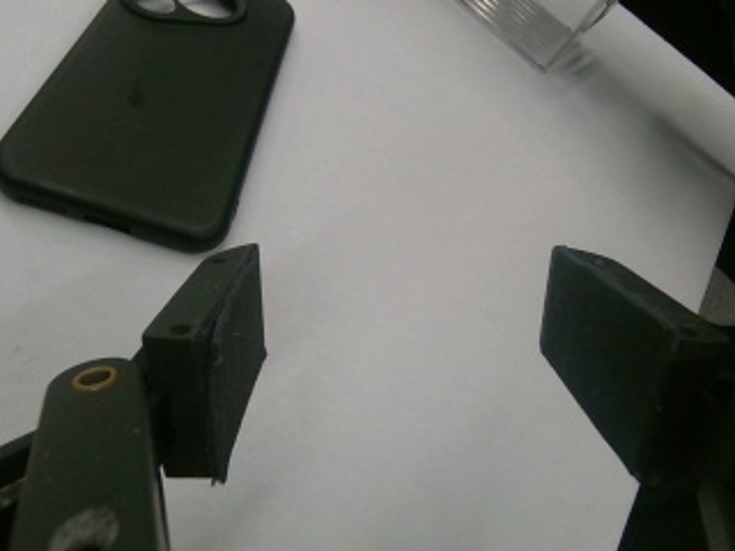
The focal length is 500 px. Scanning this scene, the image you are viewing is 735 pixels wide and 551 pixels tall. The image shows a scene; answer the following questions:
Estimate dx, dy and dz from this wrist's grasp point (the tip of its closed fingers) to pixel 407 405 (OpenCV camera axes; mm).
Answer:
(8, 45, 69)

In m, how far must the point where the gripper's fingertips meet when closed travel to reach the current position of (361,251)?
0.098

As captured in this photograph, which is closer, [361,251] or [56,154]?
[56,154]

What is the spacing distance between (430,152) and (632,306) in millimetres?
191

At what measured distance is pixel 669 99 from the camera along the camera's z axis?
1.386 feet

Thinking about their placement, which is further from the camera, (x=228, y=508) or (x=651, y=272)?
(x=651, y=272)

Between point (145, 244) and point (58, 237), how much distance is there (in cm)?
2.7

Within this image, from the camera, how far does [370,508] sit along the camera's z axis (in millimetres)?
157

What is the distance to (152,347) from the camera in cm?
7.0

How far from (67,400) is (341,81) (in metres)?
0.230

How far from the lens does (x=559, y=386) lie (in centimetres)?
21.5

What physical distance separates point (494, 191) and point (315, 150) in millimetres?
100

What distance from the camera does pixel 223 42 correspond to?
0.222 metres

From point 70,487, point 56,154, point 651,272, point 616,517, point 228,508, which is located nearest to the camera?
point 70,487

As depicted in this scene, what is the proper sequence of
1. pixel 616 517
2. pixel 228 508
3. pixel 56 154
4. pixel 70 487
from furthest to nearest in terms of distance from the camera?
pixel 616 517 → pixel 56 154 → pixel 228 508 → pixel 70 487

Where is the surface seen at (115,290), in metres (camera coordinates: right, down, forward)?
(-0.081, 0.005, 0.158)

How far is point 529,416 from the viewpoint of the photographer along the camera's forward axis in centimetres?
20.1

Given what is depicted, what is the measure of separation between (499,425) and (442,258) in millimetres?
75

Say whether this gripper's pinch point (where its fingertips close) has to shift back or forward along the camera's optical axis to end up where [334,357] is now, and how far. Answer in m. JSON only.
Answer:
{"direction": "forward", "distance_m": 0.066}

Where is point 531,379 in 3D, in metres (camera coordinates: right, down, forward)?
(0.069, 0.044, 0.211)

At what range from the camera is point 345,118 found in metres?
0.247

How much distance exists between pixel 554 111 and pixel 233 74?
8.69 inches

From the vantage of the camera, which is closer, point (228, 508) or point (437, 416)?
point (228, 508)

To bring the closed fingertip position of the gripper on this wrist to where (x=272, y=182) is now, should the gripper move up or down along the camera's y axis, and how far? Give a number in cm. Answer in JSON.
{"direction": "up", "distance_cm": 4.1}

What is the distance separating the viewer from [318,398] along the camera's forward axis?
0.552ft

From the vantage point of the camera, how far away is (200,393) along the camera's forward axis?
0.072m

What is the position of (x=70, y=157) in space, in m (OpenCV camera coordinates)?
(-0.100, -0.040, 0.164)
